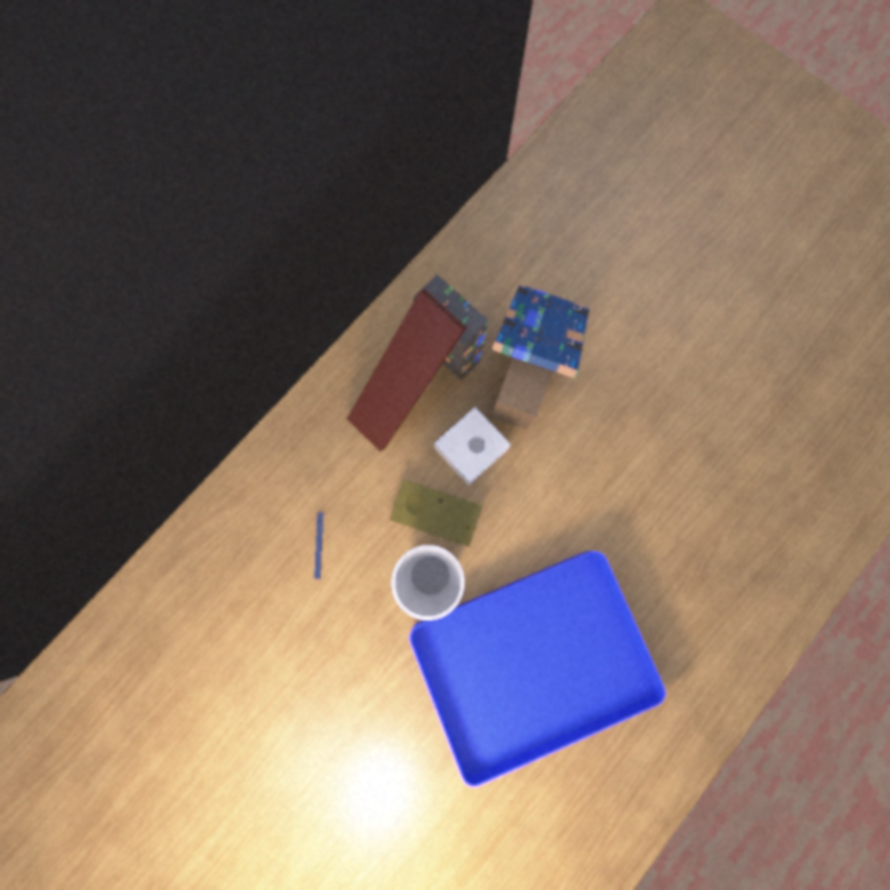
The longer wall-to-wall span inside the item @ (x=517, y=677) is 26.1 centimetres.
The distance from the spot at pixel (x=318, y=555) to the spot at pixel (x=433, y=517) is 15.8 centimetres.
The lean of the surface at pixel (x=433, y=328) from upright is 44°.
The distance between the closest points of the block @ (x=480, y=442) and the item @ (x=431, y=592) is 9.5 centimetres.
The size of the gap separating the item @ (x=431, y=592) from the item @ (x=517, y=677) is 1.7 centimetres.
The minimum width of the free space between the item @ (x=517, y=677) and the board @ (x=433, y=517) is 6.2 centimetres.
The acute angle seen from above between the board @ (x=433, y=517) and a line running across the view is 18°.
